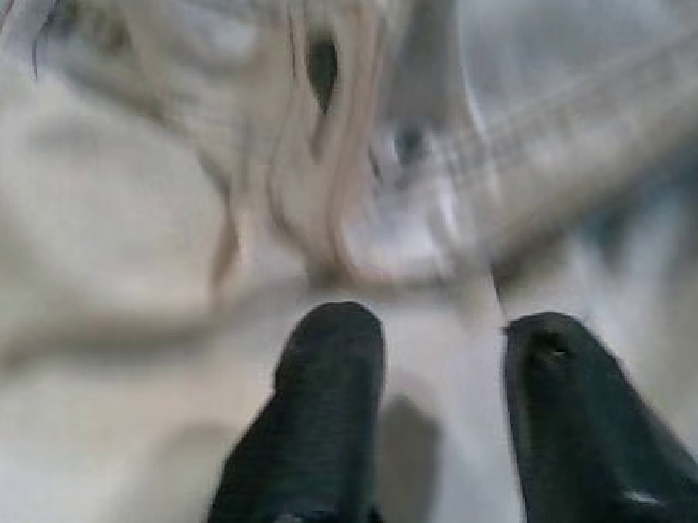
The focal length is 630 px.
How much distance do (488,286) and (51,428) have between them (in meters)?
0.095

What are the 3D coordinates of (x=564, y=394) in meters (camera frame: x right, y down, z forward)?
(0.026, 0.016, 0.075)

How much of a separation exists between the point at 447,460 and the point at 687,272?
0.088 meters

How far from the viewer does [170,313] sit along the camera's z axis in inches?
5.19

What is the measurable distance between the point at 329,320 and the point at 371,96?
6.9cm

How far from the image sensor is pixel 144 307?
0.131 meters

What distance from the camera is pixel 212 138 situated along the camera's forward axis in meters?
0.158

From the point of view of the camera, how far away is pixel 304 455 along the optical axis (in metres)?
0.064

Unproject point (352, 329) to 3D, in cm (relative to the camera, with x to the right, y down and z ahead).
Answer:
(0.1, 1.0, 8.8)

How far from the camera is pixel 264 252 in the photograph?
146mm

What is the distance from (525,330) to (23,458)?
0.091 m

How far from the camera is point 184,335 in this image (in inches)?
5.16

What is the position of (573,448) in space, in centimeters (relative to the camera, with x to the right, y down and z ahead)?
(2.5, 2.1, 6.9)

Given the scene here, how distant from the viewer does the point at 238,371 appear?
5.05 inches

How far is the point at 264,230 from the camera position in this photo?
0.490ft

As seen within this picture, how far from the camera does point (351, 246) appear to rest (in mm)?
144

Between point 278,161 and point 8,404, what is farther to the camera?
point 278,161

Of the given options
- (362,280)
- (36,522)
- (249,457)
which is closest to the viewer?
(249,457)

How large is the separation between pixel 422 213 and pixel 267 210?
0.037 meters

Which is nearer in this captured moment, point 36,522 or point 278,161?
point 36,522

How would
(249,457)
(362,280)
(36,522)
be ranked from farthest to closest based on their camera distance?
(362,280)
(36,522)
(249,457)

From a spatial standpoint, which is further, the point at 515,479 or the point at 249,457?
the point at 515,479
